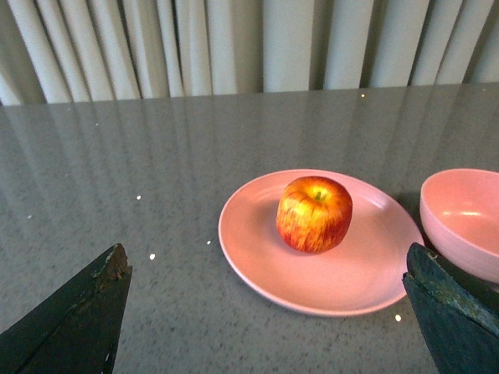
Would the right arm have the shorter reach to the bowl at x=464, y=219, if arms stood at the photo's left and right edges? yes
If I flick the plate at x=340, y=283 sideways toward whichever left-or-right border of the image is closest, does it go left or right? right
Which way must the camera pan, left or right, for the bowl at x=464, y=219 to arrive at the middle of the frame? right
